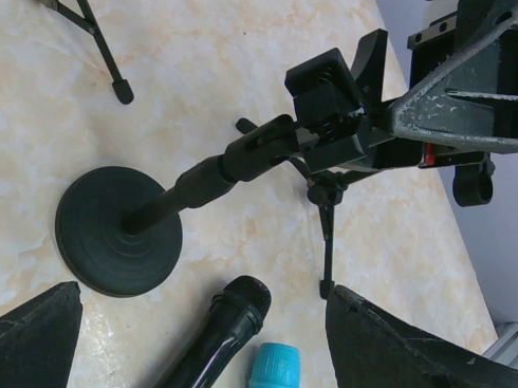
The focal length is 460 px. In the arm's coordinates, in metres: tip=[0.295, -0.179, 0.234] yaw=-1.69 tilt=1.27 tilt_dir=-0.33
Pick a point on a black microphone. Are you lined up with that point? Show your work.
Black microphone: at (239, 306)
Going straight down, the gripper lands at: (30, 351)
Offset right in the image ≈ 0.157 m
Offset up in the image ≈ 0.042 m
Image right, in the arm's axes = (cos(yaw), sin(yaw)) = (cos(-1.69), sin(-1.69)) = (-0.119, -0.993)
Image up, in the arm's axes = (-sin(yaw), cos(yaw)) = (0.993, -0.119)
Move = offset right × image right + offset up × image up = 0.157 × (-0.119, -0.993) + 0.042 × (0.993, -0.119) = (0.023, -0.161) m
Target = tip + move = (0.295, -0.179) + (0.023, -0.161) = (0.318, -0.340) m
Distance to move = √(0.023² + (-0.161)²) = 0.163 m
Lined up (within 0.02 m)? 0.163 ≥ 0.02, so no
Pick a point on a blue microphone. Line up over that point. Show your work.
Blue microphone: at (274, 386)
Going straight down, the gripper lands at: (30, 351)
Offset right in the image ≈ 0.199 m
Offset up in the image ≈ -0.021 m
Image right, in the arm's axes = (cos(yaw), sin(yaw)) = (cos(-1.69), sin(-1.69)) = (-0.119, -0.993)
Image up, in the arm's axes = (-sin(yaw), cos(yaw)) = (0.993, -0.119)
Move = offset right × image right + offset up × image up = 0.199 × (-0.119, -0.993) + (-0.021) × (0.993, -0.119) = (-0.045, -0.195) m
Target = tip + move = (0.295, -0.179) + (-0.045, -0.195) = (0.250, -0.374) m
Distance to move = √((-0.045)² + (-0.195)²) = 0.200 m
Already lined up (within 0.02 m)? 0.200 ≥ 0.02, so no
